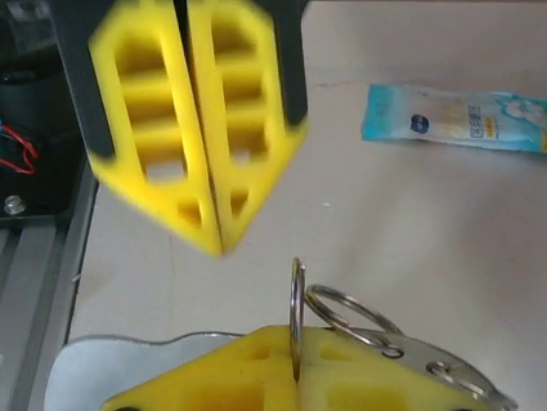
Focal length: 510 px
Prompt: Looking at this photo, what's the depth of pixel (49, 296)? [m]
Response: 0.304

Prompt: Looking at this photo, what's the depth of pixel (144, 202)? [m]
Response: 0.117

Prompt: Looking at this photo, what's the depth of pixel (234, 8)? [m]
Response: 0.114

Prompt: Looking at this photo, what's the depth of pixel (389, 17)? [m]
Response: 0.601

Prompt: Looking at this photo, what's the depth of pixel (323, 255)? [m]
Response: 0.333

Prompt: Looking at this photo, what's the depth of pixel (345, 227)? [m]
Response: 0.351

